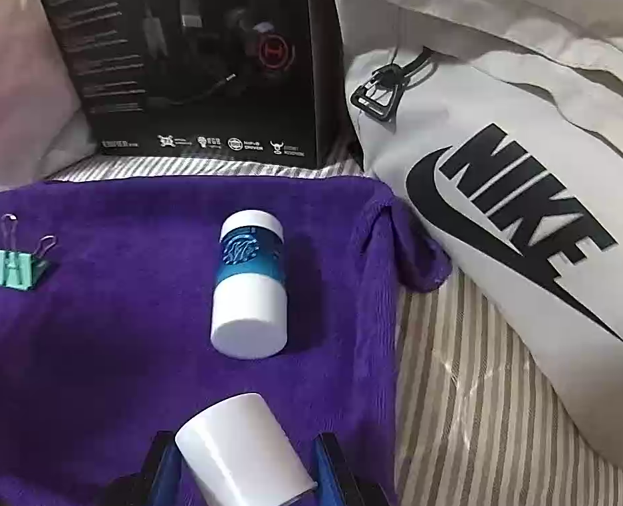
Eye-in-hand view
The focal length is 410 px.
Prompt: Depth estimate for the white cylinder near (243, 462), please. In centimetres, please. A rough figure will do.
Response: 9 cm

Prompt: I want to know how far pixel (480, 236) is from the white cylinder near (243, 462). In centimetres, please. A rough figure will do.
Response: 16 cm

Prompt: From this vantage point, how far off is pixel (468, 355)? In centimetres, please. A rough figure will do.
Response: 20 cm

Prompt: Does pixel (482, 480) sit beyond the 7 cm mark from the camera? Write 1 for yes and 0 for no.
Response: 1

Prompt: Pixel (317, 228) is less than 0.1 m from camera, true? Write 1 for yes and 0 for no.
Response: 0

